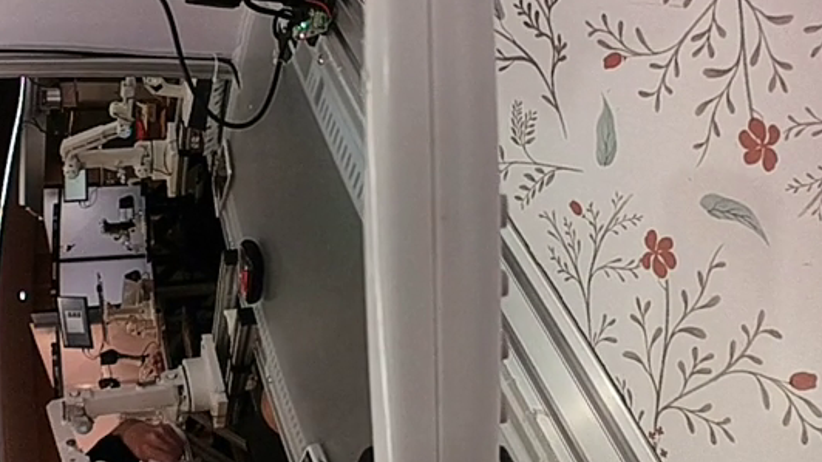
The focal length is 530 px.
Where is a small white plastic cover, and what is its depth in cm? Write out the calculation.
Location: (431, 192)
Endpoints: (366, 251), (498, 251)
Apparent size = 498 - 366 = 132 px
Real size ~ 1.5 cm
Distance from the camera = focal length * real size / apparent size = 530 * 1.5 / 132 = 6.0 cm
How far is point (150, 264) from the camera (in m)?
3.383
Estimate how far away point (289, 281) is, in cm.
59.0
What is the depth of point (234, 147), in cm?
81.0
